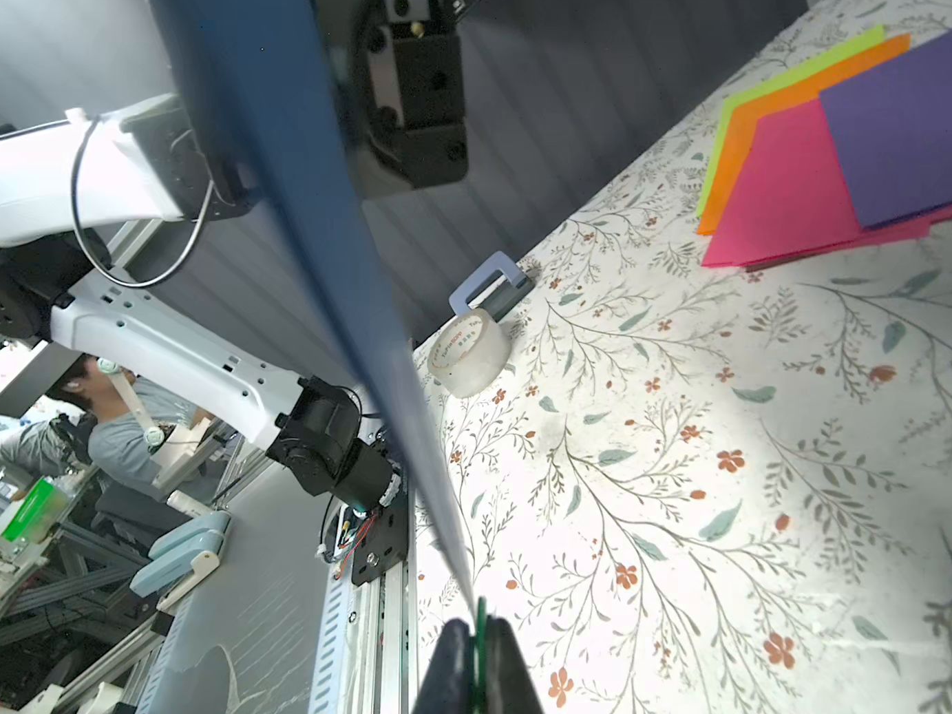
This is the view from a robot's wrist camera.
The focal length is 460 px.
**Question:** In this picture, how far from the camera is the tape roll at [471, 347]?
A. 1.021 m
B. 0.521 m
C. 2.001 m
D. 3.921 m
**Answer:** B

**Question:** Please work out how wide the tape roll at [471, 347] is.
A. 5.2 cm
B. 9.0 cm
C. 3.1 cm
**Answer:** B

